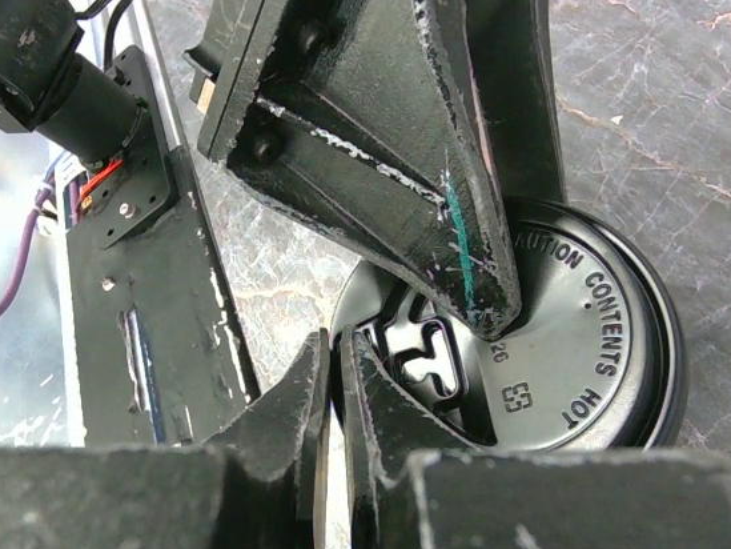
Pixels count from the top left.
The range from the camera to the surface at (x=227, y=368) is 31 centimeters.
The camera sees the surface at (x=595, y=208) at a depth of 25 centimeters.
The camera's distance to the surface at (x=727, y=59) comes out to 25 centimeters.
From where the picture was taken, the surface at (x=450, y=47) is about 11 centimeters away.
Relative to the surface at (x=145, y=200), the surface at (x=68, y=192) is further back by 7 centimeters.
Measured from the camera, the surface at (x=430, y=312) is 15 centimeters away.
